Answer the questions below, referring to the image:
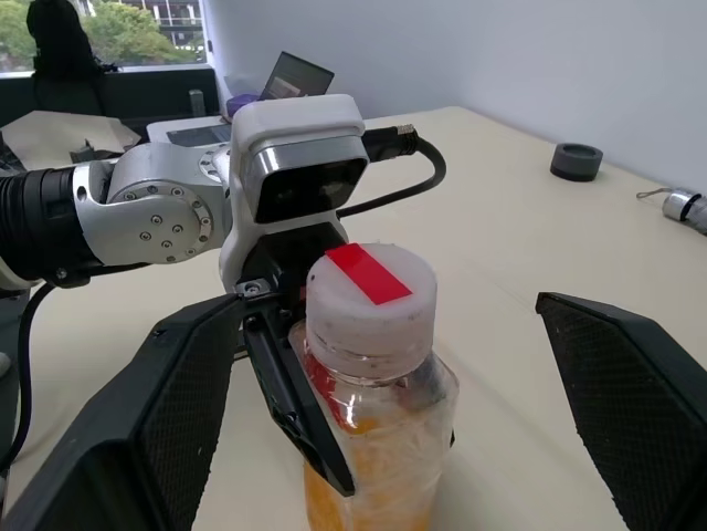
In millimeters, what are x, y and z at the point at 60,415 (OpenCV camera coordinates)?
(-185, 95, 280)

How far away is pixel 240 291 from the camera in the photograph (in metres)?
0.18

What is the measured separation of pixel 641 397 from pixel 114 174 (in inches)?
9.88

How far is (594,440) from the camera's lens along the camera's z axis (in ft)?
0.26

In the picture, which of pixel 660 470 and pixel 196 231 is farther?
pixel 196 231

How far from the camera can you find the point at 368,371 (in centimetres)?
12.9

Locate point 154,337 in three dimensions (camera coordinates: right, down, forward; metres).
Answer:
(-0.033, 0.012, 0.075)

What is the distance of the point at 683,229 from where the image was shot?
50.4cm

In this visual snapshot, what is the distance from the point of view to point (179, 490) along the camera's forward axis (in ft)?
0.22

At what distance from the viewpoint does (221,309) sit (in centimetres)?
9.1

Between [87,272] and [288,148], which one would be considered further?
[87,272]

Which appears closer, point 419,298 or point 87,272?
point 419,298

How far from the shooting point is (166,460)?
63 mm

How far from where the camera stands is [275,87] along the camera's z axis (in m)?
1.14

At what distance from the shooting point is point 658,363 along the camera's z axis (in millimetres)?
66

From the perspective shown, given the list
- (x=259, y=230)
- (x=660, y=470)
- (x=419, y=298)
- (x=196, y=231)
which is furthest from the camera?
(x=196, y=231)

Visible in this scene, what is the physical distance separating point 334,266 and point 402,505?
95 millimetres

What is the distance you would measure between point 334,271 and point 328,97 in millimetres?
68

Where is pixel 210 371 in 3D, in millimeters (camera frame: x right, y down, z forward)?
(-25, 19, 80)

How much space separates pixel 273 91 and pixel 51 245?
3.383 feet

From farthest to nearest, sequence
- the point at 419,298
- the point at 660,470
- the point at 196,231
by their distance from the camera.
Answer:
1. the point at 196,231
2. the point at 419,298
3. the point at 660,470

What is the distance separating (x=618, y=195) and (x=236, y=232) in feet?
1.87

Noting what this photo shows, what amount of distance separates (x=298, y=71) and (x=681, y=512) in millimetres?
1147
